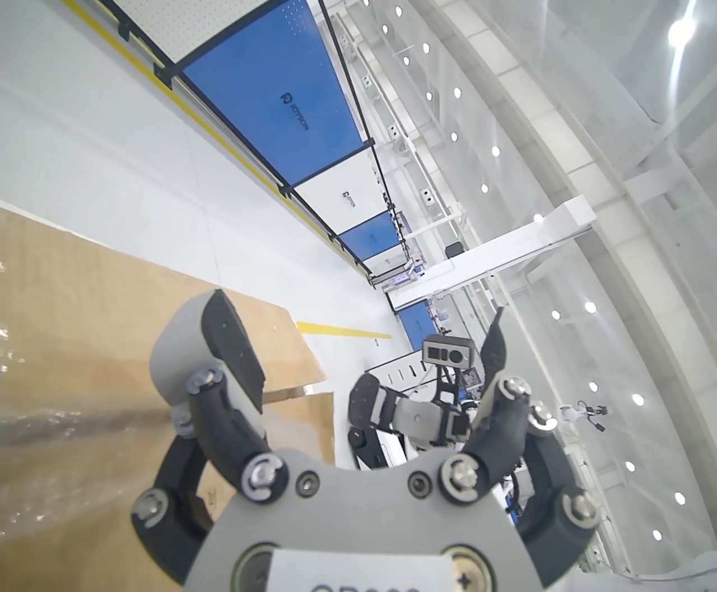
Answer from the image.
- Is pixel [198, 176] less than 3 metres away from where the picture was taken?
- Yep
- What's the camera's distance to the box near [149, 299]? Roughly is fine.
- 0.2 metres
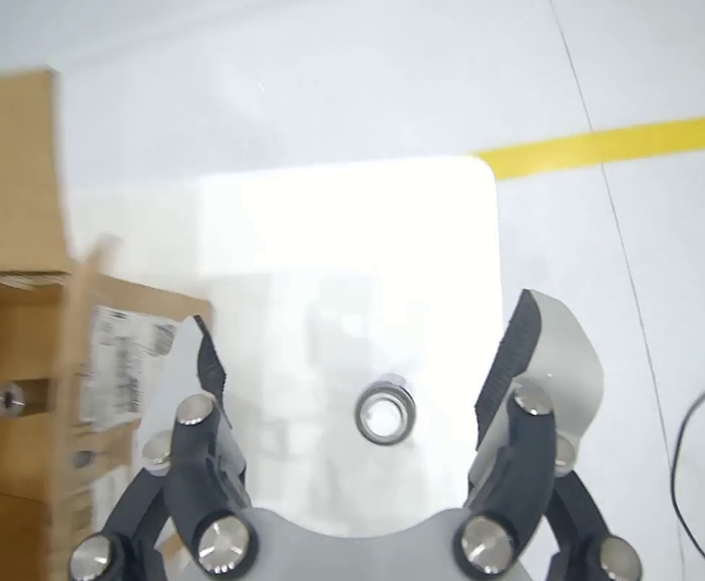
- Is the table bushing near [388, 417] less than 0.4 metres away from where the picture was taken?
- Yep
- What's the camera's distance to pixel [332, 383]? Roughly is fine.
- 0.3 metres
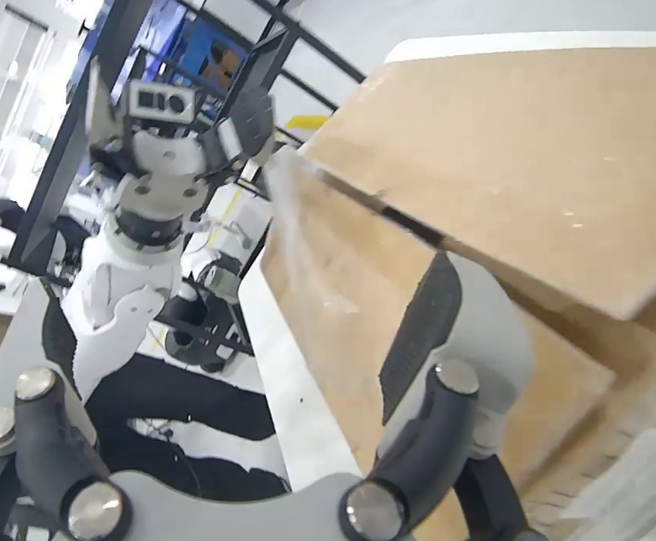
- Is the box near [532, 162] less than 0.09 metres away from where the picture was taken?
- Nope
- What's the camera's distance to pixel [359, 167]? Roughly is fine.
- 0.3 metres
